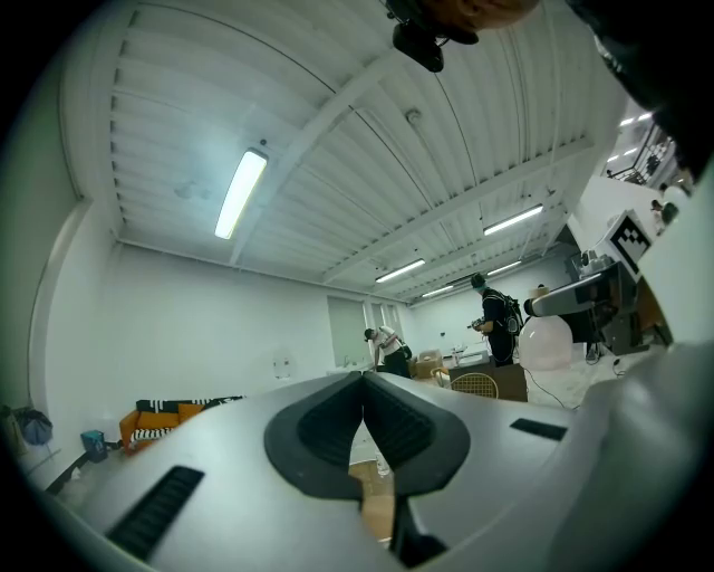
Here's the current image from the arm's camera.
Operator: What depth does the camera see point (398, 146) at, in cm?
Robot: 138.5
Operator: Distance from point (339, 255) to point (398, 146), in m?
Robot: 2.132
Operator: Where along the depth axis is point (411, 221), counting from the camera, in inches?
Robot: 99.9
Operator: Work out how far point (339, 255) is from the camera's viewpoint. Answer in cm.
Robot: 320.0
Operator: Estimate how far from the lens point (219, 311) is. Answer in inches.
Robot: 84.9
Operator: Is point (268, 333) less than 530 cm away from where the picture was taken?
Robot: yes
